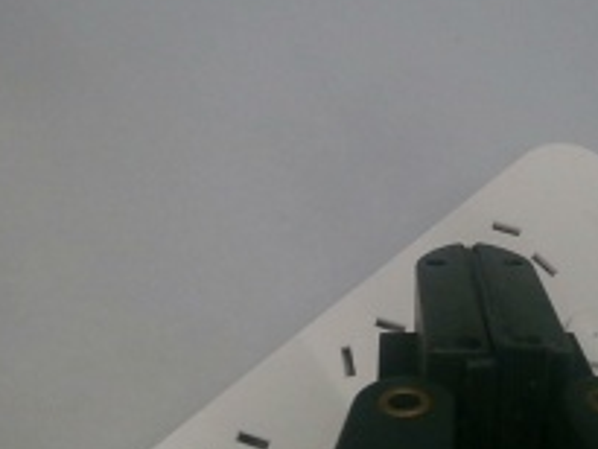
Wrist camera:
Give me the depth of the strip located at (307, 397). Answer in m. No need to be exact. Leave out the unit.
0.15
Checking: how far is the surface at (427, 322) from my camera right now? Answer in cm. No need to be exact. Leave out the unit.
8
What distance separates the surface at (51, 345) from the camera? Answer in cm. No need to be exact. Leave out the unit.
20
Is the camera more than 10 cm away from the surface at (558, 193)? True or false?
true
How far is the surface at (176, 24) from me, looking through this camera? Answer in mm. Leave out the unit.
262
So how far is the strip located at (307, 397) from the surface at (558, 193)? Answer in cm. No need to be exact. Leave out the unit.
9
